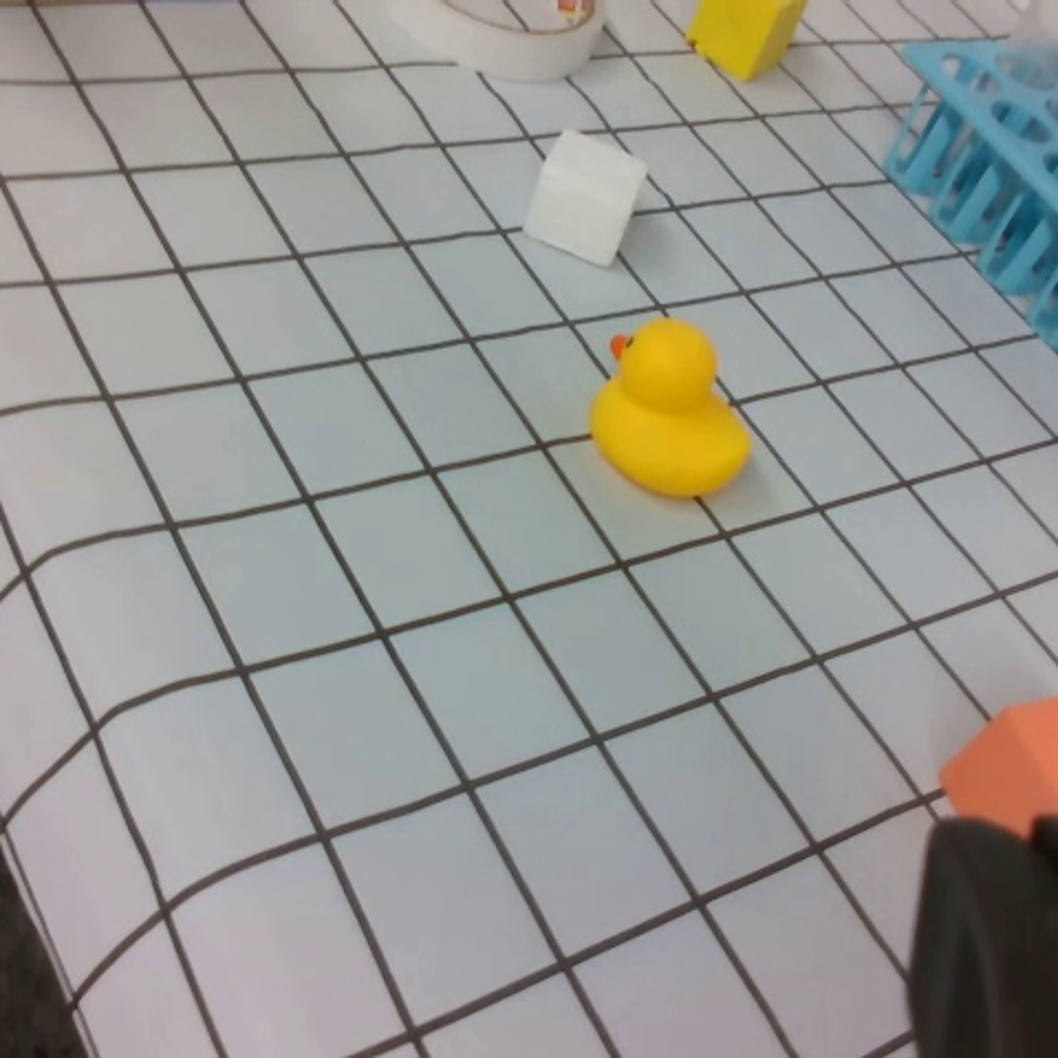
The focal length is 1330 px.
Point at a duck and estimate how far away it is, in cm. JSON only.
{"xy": [668, 411], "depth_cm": 40.1}
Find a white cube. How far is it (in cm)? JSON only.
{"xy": [585, 197], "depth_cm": 46.2}
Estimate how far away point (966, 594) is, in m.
0.42
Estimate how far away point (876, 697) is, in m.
0.38
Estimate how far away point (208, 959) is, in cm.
28.9
